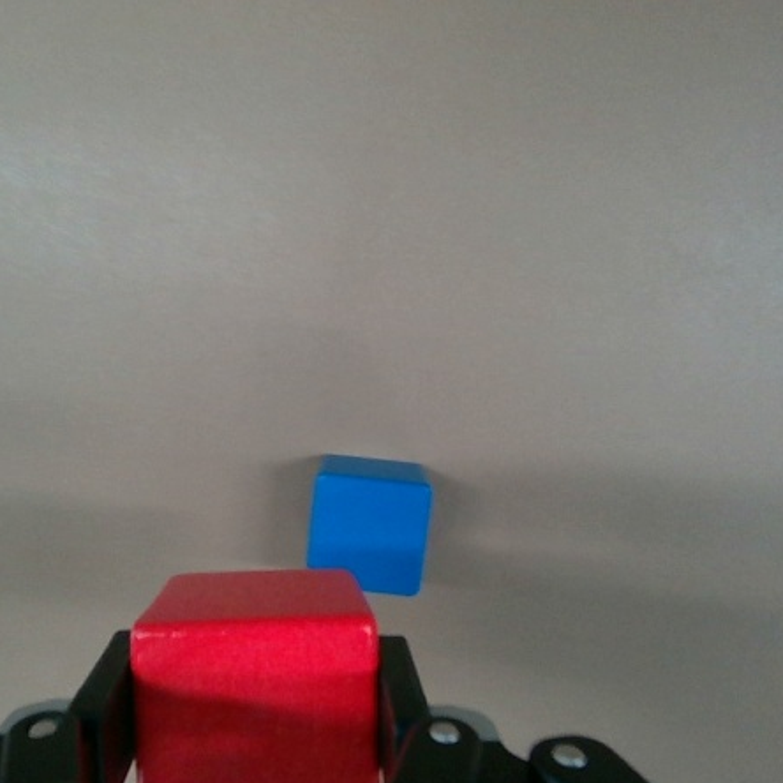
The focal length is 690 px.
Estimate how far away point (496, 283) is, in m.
0.312
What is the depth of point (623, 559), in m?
0.325
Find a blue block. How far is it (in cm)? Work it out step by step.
Position in the image: (371, 514)
Endpoints: (310, 518), (428, 531)
Apparent size = √((428 - 310)² + (531 - 518)²) = 119 px
Actual size ≈ 4.9 cm
Depth = focal length · actual size / apparent size = 690 · 4.9 / 119 = 28.4 cm
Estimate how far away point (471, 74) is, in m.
0.301
